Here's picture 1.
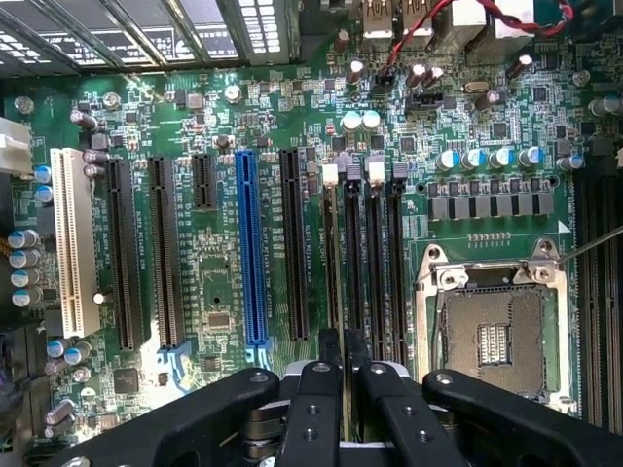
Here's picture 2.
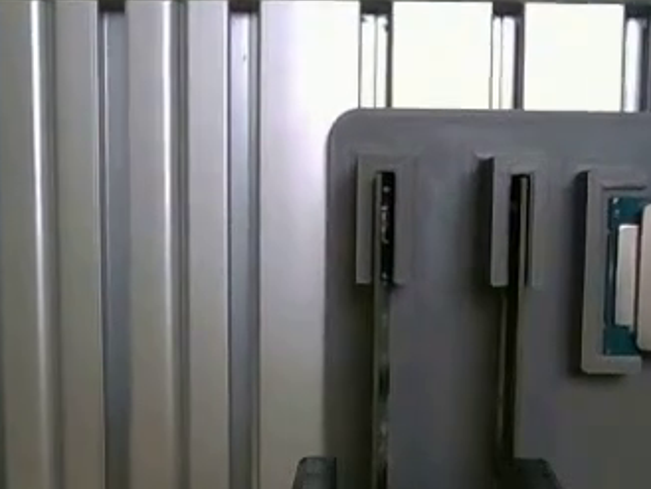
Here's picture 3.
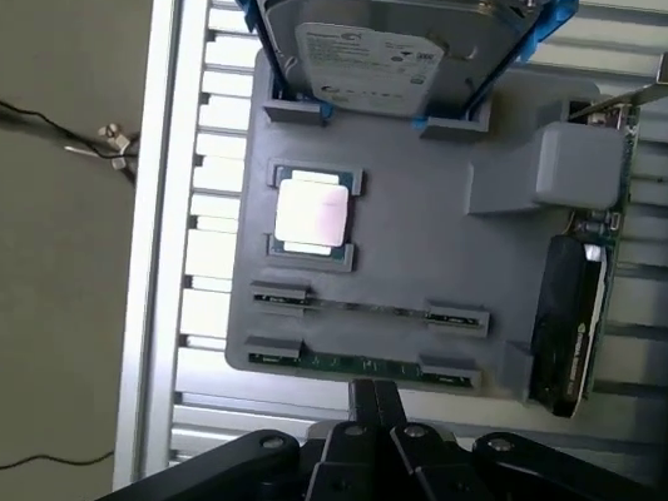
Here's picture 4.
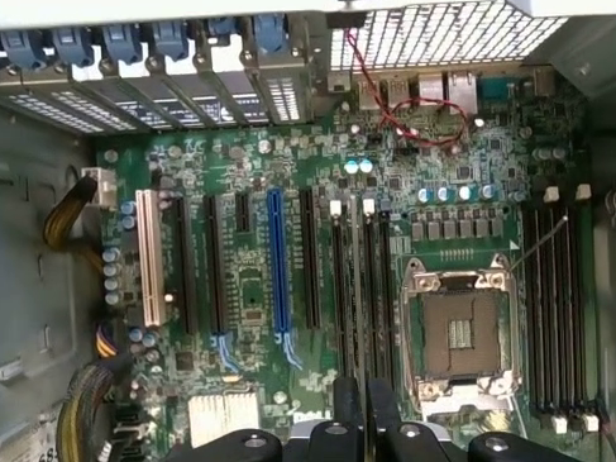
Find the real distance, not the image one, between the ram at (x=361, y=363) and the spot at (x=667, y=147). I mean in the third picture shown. Around 24.3 cm.
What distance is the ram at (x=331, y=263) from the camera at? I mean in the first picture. Around 18.8 cm.
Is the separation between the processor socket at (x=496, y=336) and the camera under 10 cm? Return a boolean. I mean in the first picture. False
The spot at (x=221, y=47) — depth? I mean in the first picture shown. It's roughly 16.9 cm from the lens.
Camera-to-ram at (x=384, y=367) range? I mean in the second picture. The depth is 22.4 cm.
